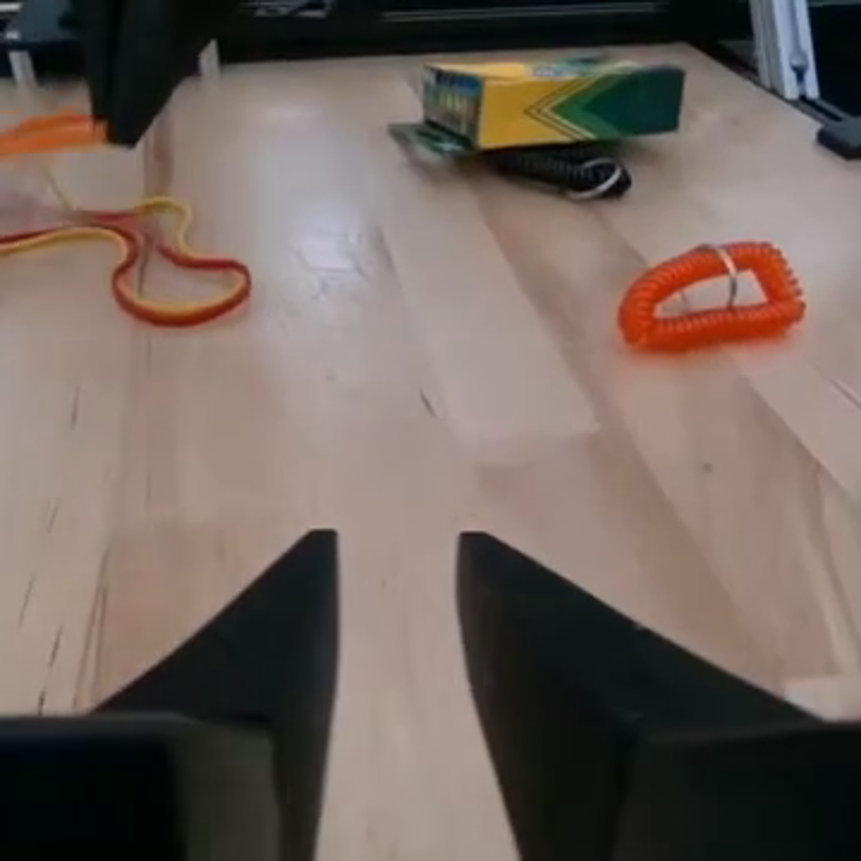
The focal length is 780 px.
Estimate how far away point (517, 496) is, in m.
0.196
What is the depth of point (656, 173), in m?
0.344
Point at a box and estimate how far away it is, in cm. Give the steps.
Pixel: (513, 104)
Opposite edges: (424, 107), (680, 98)
Apparent size = √((680 - 424)² + (107 - 98)²) = 256 px
Actual size ≈ 11.3 cm
Distance from the camera = focal length × actual size / apparent size = 780 × 11.3 / 256 = 34.4 cm
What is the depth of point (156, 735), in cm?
3.5
